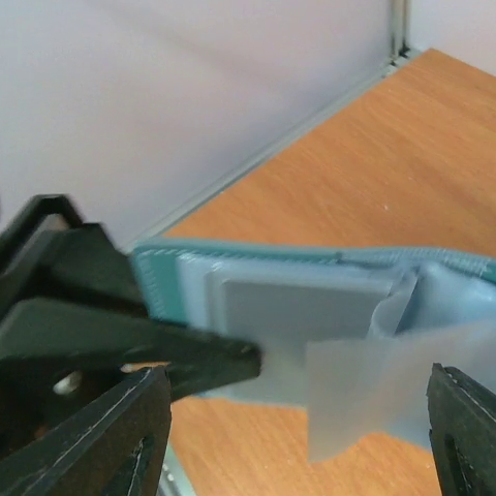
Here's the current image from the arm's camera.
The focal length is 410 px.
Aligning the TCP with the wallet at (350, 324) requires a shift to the right.
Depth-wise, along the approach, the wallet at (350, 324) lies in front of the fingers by 2.6 centimeters.
